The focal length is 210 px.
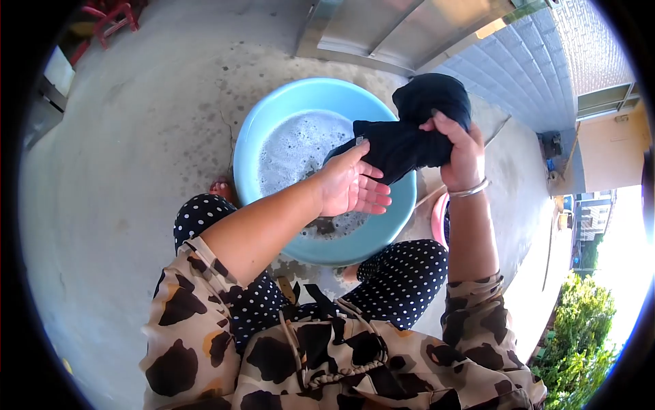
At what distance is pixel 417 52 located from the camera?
2.749 ft

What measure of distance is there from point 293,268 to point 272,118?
19.65 inches

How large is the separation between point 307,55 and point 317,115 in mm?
327

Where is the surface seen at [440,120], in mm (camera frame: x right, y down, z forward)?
(117, -91, 212)

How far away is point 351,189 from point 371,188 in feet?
0.132

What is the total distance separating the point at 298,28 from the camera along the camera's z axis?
688mm

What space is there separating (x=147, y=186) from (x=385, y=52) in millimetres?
1158

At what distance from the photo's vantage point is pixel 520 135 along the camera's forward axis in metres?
1.560

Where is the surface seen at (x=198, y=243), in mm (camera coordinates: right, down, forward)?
(-148, 46, 181)

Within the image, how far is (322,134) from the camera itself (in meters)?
0.722

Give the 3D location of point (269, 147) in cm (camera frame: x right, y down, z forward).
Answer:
(-22.5, -16.7, 63.7)

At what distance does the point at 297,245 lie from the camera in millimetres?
634

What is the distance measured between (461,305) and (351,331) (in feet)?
0.546

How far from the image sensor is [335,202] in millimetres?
289

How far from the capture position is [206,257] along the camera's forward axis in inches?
6.87

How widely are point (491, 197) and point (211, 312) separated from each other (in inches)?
57.71

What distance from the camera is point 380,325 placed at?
207 millimetres

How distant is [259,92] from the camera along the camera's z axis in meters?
0.689
